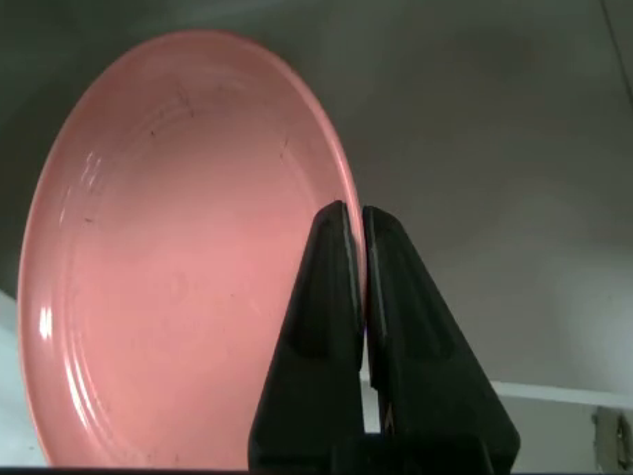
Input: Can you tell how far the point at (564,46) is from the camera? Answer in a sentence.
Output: The camera depth at the point at (564,46) is 386 millimetres.
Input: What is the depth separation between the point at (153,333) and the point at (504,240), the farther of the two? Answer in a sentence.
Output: Taking the point at (153,333) as the reference, the point at (504,240) is farther away by 107 millimetres.
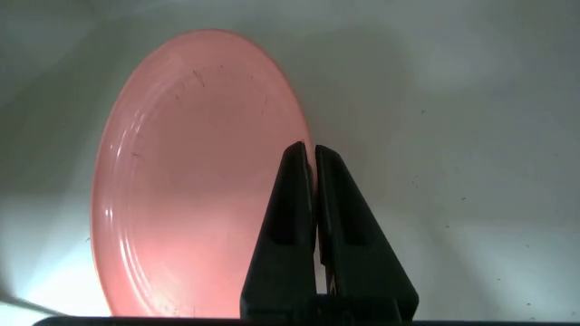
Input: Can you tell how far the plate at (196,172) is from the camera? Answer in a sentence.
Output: The camera depth at the plate at (196,172) is 170 millimetres.
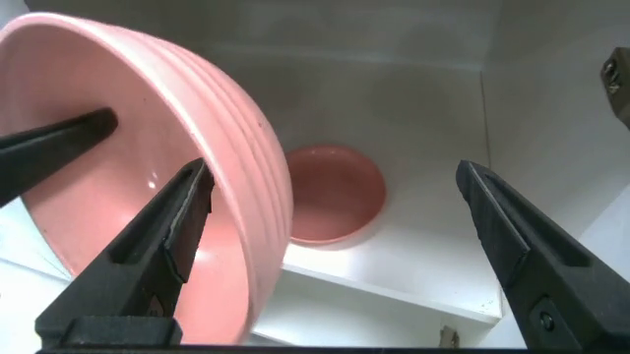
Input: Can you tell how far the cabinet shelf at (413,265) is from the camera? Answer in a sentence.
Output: The camera depth at the cabinet shelf at (413,265) is 354 millimetres.
